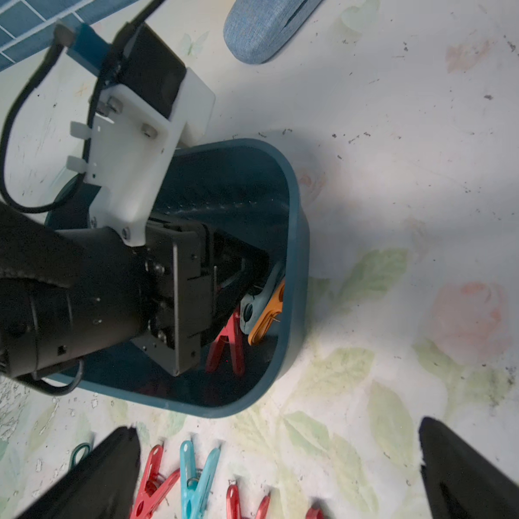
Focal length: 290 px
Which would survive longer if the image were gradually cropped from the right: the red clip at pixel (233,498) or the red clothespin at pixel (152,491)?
the red clothespin
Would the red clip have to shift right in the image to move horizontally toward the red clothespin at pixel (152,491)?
no
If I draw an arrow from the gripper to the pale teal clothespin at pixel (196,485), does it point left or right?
left
